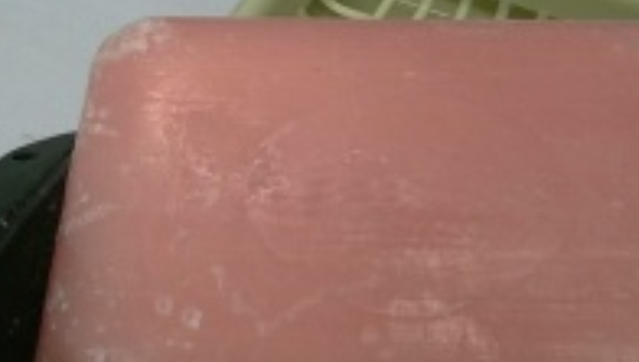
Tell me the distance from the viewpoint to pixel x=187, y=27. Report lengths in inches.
Estimated at 3.2 inches.
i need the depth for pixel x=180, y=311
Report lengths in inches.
Maybe 2.6 inches.
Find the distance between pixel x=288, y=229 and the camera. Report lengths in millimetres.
69 millimetres or so.
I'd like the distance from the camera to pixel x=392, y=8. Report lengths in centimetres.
Roughly 18.4 centimetres from the viewpoint.
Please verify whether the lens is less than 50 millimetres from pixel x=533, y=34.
No
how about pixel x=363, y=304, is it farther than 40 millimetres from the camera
Yes
